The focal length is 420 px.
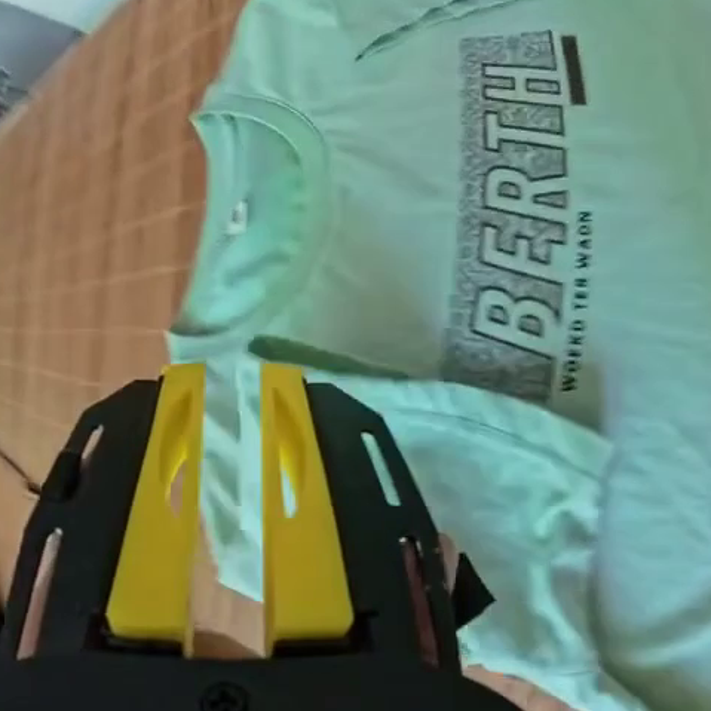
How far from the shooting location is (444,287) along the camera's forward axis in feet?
0.849

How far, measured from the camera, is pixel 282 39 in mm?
318

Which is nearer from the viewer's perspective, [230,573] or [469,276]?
[469,276]

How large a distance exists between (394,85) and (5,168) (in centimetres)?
94.0

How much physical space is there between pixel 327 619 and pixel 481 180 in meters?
0.255

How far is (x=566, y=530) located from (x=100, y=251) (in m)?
0.541

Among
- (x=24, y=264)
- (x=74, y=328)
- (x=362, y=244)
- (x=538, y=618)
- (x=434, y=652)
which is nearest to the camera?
(x=434, y=652)

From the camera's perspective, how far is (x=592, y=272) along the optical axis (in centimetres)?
22.1

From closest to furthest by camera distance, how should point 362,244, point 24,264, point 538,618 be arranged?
point 538,618 < point 362,244 < point 24,264

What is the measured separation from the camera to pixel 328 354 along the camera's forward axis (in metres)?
0.291

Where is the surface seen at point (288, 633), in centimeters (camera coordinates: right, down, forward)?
(-0.8, 4.5, 5.9)

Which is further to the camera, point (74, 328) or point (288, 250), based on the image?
point (74, 328)

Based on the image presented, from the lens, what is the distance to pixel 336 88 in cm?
29.6

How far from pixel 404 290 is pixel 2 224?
90.3 cm

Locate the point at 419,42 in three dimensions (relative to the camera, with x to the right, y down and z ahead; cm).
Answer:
(6.2, -22.5, 26.5)

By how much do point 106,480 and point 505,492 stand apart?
220mm

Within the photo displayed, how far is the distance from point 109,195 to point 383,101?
1.195 feet

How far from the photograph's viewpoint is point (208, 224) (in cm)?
34.3

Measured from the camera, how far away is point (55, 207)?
20.61 inches

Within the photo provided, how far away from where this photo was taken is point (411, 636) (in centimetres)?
6.2

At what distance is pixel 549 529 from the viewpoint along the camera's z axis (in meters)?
0.221

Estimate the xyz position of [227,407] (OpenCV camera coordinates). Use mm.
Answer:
(-99, 41, 318)

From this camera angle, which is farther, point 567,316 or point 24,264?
point 24,264
